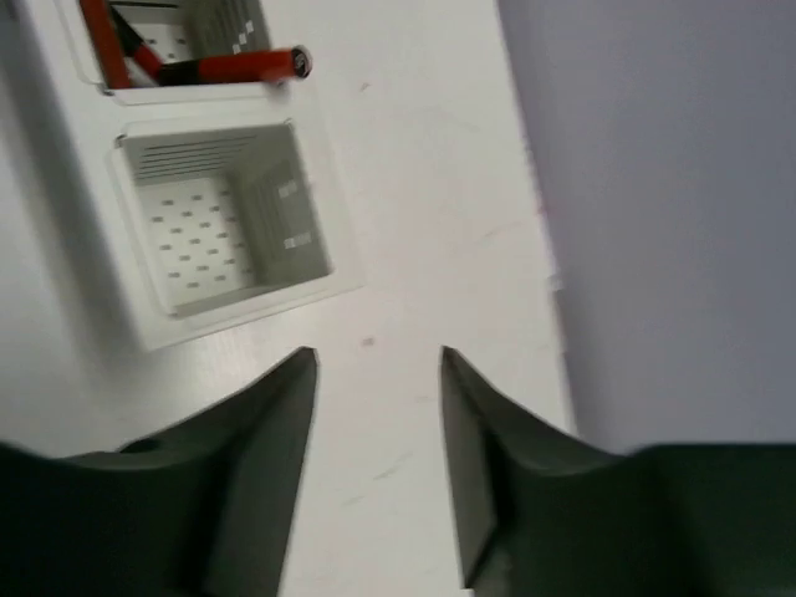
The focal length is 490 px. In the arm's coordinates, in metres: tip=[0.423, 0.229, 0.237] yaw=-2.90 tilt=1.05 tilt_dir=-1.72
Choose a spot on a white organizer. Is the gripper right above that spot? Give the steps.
White organizer: pixel (214, 198)
Going straight down, the gripper lands at: (214, 340)
Offset right in the image ≈ -0.010 m
Offset up in the image ≈ 0.091 m
Image right, in the arm's axes = (cos(yaw), sin(yaw)) = (cos(-2.90), sin(-2.90)) = (-0.971, -0.239)
Image up, in the arm's axes = (-sin(yaw), cos(yaw)) = (0.239, -0.971)
Move = offset right * image right + offset up * image up = -0.010 * (-0.971, -0.239) + 0.091 * (0.239, -0.971) = (0.031, -0.086) m
New position = tip + move = (0.423, 0.229) + (0.031, -0.086) = (0.454, 0.143) m
Length of the move = sqrt(0.031^2 + (-0.086)^2) = 0.091 m
Lined up (within 0.02 m)? 0.091 >= 0.02, so no
